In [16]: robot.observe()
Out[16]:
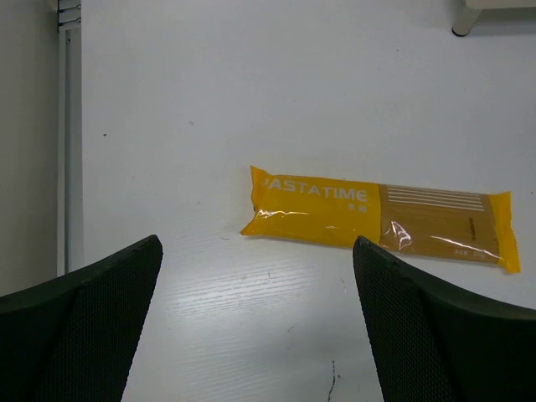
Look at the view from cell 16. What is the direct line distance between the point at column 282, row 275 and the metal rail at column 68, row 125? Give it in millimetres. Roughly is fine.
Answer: 378 millimeters
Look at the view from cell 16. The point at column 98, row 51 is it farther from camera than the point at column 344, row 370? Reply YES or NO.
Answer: YES
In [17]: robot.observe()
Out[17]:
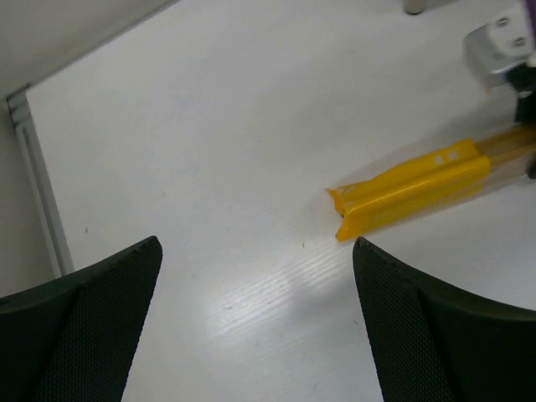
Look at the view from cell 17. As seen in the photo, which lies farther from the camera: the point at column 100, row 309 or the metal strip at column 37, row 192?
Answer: The metal strip at column 37, row 192
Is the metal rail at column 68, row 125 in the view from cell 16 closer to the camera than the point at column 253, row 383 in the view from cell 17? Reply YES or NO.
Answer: NO
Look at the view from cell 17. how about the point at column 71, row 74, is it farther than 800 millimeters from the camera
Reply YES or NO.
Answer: NO
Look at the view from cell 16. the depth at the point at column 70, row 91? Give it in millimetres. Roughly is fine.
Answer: 494 millimeters
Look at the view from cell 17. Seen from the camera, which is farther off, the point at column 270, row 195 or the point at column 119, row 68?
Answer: The point at column 119, row 68
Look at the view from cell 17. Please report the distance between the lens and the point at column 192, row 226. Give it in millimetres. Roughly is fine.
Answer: 418 millimeters
